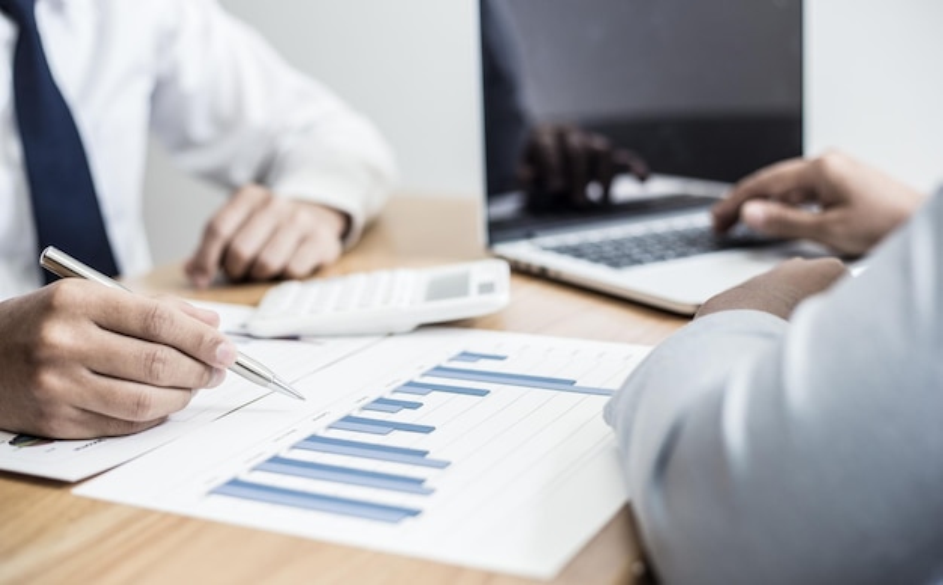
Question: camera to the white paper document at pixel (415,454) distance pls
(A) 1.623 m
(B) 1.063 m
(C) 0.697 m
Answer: (C) 0.697 m

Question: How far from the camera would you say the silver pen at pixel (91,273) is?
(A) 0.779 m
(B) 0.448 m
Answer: (A) 0.779 m

